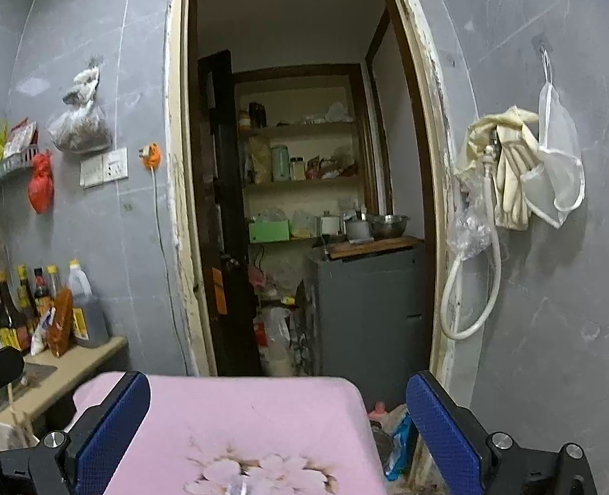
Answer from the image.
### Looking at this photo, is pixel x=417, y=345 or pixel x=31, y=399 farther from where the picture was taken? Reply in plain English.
Pixel x=417, y=345.

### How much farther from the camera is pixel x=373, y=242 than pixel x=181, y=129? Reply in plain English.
by 0.51 m

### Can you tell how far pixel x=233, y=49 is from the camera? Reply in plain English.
About 1.86 m from the camera.

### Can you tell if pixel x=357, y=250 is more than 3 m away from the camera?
no

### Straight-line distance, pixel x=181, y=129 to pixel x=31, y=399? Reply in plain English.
It's about 0.77 m.

